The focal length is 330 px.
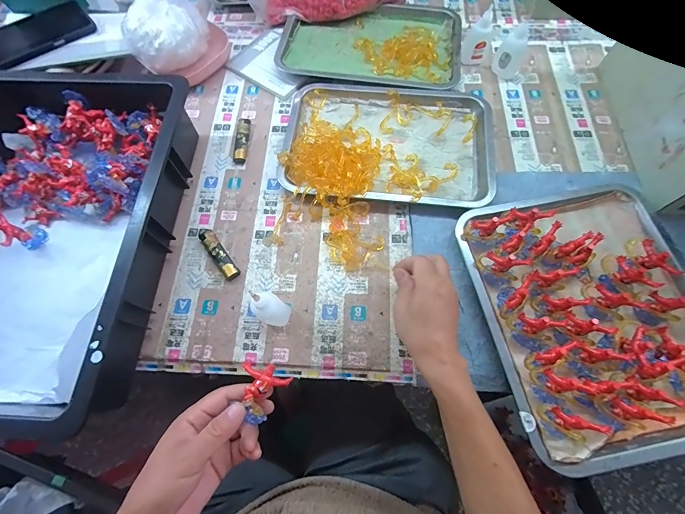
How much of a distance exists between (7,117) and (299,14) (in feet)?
1.623

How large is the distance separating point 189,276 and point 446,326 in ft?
1.080

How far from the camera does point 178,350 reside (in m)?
0.399

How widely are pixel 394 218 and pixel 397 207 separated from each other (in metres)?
0.017

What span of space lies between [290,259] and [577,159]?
0.449 m

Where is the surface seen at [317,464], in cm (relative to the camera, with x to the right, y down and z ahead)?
(-3.7, 31.3, 49.1)

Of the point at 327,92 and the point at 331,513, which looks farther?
the point at 327,92

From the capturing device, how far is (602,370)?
14.44 inches

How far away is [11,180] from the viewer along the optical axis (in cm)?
46.0

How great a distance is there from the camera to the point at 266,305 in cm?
34.9

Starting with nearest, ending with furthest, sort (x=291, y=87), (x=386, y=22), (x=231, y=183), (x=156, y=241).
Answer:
(x=156, y=241)
(x=231, y=183)
(x=291, y=87)
(x=386, y=22)

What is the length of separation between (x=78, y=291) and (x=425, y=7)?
0.733 m

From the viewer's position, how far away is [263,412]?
31.0 cm

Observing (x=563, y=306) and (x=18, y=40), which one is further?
(x=18, y=40)

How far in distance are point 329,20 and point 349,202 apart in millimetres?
376

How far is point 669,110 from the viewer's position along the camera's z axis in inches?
16.76

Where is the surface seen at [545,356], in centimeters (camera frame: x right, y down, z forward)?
(21.6, 10.6, 34.7)

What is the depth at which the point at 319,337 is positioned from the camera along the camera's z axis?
40.2 cm

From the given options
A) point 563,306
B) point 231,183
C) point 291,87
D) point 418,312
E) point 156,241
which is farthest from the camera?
point 291,87

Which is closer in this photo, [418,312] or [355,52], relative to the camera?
[418,312]

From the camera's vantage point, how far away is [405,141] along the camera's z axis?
1.665 ft

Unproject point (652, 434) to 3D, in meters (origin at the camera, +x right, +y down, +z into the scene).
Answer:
(0.326, 0.187, 0.342)

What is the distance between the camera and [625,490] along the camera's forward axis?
0.908 meters
